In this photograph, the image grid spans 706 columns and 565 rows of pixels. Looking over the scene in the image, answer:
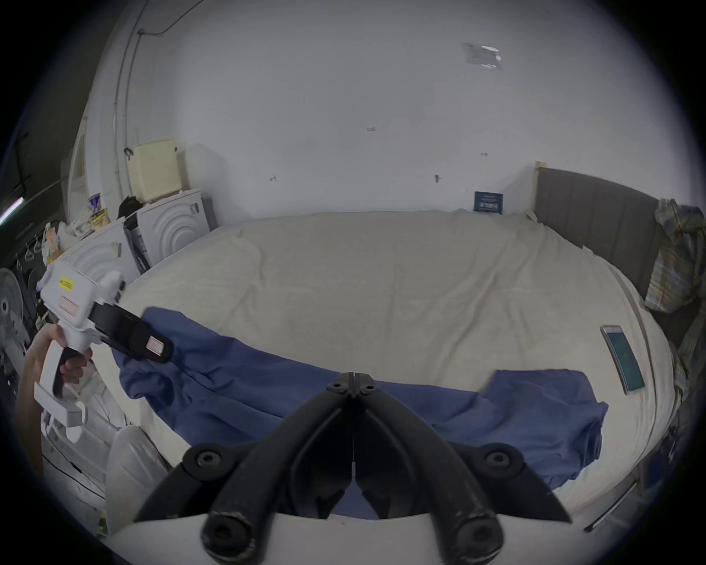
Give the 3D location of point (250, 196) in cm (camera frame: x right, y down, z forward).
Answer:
(-71.1, -60.4, 126.9)

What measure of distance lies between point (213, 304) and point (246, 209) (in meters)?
1.148

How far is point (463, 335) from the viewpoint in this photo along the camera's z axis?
0.947 ft

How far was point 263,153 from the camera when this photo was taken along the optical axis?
1.095m

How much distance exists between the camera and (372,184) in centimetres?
107.8

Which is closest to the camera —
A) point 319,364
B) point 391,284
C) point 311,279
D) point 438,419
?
point 438,419

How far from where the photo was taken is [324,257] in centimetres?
57.5

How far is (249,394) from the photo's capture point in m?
0.215

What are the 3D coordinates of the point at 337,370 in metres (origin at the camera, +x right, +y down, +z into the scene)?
(-0.020, 0.120, 0.269)

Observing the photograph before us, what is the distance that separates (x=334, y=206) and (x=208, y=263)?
779 millimetres

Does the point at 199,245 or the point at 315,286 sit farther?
the point at 199,245

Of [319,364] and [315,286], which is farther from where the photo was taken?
[315,286]

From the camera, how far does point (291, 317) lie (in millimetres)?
371

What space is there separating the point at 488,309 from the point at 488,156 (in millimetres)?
1015

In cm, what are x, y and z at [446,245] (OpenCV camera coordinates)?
(27.9, -11.0, 57.2)

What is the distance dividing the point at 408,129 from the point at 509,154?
58.4 centimetres

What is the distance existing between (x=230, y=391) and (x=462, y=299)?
15.89 inches

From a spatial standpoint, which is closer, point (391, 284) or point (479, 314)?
point (479, 314)

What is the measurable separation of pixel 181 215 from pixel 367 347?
1499mm

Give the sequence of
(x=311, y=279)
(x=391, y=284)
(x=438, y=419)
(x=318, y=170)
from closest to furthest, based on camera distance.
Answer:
(x=438, y=419) → (x=391, y=284) → (x=311, y=279) → (x=318, y=170)

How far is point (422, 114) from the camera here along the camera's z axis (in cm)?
81.8

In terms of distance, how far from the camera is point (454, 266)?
0.460 m

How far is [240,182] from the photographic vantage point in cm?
123.1
